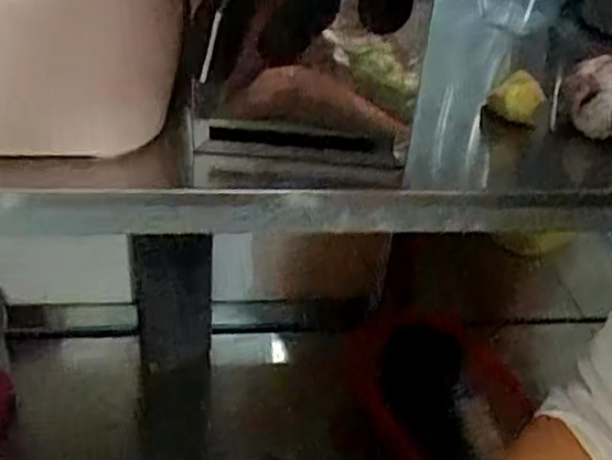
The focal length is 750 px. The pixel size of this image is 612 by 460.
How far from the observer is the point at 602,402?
13.38 inches

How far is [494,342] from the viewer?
889mm

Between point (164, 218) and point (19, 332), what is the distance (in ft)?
1.60

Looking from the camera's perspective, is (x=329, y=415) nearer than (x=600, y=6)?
No

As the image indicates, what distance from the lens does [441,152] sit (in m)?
0.68

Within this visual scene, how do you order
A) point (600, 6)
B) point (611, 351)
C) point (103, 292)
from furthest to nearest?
point (103, 292), point (600, 6), point (611, 351)

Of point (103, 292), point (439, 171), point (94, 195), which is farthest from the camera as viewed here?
point (103, 292)

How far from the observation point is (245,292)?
83.4 centimetres

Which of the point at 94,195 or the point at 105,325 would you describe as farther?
the point at 105,325

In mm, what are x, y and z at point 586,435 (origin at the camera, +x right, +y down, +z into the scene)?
(133, 97, 355)

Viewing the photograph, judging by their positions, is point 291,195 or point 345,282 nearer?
point 291,195

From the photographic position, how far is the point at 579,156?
460mm

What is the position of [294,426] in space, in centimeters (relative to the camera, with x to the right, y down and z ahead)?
(-1.3, 22.7, 86.9)

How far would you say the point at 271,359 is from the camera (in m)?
0.86

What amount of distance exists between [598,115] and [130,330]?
22.50 inches

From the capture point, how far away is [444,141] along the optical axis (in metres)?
0.68

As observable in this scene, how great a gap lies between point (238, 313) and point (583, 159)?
1.590 feet

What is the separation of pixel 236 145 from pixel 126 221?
0.234 ft

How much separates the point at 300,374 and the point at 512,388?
0.866 feet

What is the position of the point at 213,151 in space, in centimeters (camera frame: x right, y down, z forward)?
(-5.1, -4.3, 41.1)

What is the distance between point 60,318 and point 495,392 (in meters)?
0.52

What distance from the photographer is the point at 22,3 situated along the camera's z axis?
14.36 inches

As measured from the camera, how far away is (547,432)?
363 mm
